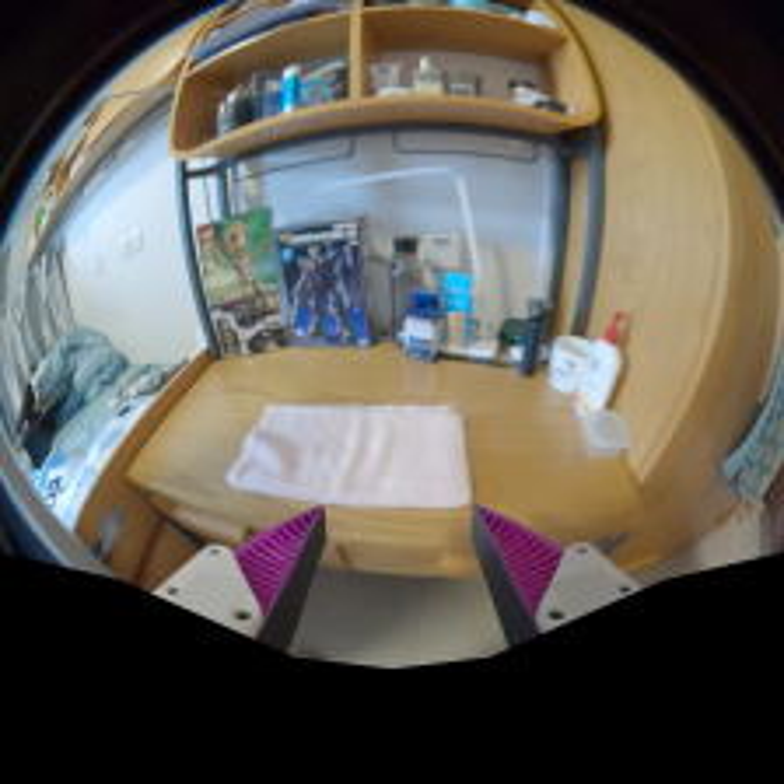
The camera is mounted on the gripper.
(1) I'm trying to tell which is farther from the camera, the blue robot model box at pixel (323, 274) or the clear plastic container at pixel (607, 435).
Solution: The blue robot model box
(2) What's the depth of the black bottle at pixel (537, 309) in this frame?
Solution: 52 cm
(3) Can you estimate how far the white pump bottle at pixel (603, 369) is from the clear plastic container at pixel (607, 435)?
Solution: 11 cm
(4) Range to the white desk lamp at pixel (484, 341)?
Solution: 69 cm
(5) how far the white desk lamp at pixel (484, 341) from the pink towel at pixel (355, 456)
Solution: 42 cm
